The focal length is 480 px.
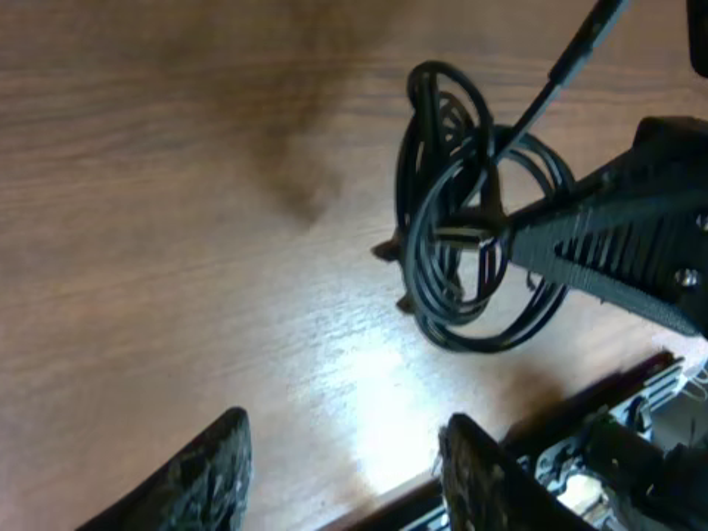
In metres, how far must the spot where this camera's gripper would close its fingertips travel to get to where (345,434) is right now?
0.27

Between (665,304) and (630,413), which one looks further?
(630,413)

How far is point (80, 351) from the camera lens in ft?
0.76

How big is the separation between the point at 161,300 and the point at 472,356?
0.849 ft

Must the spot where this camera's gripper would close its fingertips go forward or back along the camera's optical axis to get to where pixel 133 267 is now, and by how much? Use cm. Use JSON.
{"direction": "forward", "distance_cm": 13.8}

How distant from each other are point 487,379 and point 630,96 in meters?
0.27

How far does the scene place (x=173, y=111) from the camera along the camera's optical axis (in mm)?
220

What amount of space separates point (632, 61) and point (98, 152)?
40.1cm

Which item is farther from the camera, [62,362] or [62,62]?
[62,362]

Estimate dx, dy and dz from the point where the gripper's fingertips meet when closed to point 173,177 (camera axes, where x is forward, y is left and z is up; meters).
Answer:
(0.134, 0.086, 0.076)

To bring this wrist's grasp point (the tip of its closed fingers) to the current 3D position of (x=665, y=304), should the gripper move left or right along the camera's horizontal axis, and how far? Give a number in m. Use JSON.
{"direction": "right", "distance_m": 0.111}

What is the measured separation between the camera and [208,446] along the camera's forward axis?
0.07 meters

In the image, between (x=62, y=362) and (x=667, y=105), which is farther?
(x=667, y=105)

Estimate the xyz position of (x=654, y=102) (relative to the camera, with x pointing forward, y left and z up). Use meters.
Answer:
(0.423, -0.269, 0.146)

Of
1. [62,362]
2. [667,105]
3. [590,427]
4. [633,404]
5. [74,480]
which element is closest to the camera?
[62,362]

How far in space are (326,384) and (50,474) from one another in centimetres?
16.0

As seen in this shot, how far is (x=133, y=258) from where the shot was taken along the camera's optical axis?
23.2cm

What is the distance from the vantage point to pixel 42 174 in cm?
20.1

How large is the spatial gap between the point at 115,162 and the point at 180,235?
0.147ft

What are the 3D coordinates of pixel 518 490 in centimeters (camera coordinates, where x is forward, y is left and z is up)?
(6.5, -2.2, -3.1)

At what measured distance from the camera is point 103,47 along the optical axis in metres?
0.20

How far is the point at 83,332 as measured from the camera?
230 mm

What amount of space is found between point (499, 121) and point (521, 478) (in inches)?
11.91

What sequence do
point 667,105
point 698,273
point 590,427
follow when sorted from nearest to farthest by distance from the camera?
point 698,273, point 667,105, point 590,427

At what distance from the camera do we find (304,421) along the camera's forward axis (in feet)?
1.06

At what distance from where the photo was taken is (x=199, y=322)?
0.855ft

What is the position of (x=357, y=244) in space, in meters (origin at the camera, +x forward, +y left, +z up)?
(0.300, -0.002, 0.013)
